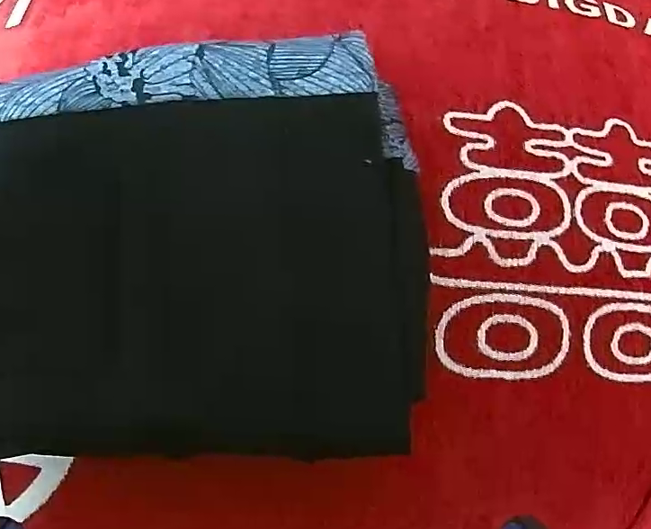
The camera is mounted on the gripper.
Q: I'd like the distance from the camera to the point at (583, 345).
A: 28.9 cm
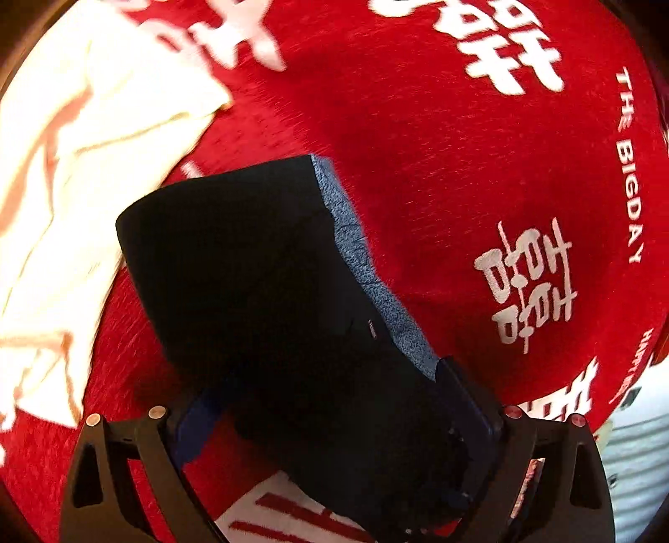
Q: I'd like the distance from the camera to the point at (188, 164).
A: 14.5 cm
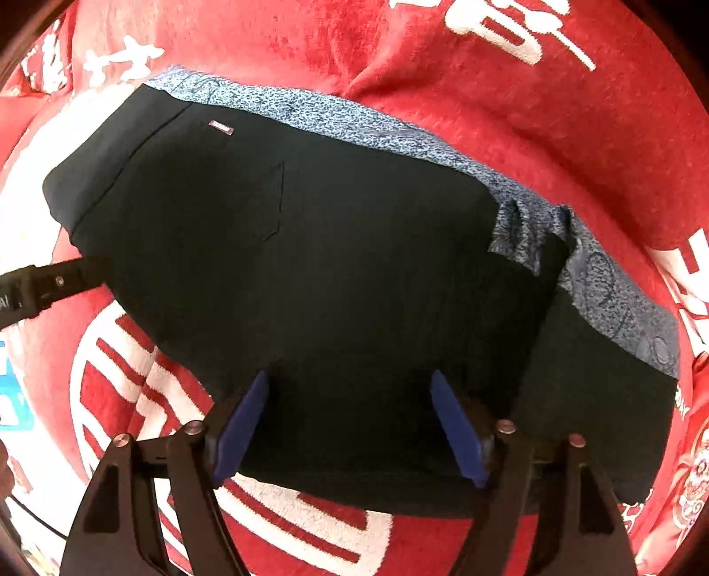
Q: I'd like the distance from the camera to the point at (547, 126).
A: 14.0 cm
